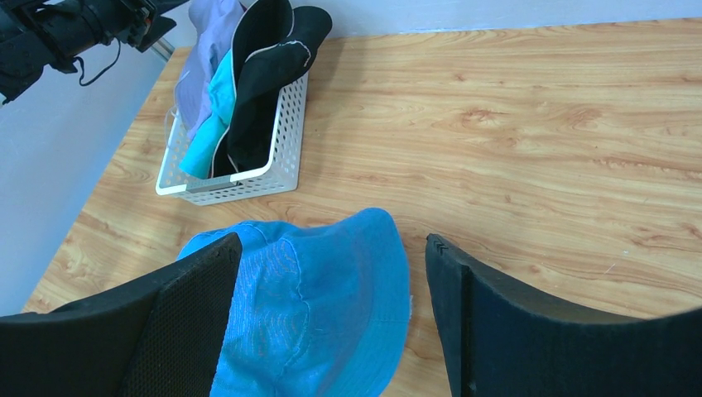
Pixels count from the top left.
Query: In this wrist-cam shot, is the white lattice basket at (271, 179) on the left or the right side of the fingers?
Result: Left.
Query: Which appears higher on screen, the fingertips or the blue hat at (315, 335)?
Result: The fingertips.
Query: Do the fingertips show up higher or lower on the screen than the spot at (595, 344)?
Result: Higher.
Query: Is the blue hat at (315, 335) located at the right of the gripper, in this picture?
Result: Nope.
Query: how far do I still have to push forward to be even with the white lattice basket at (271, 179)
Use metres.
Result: Approx. 0.254m.
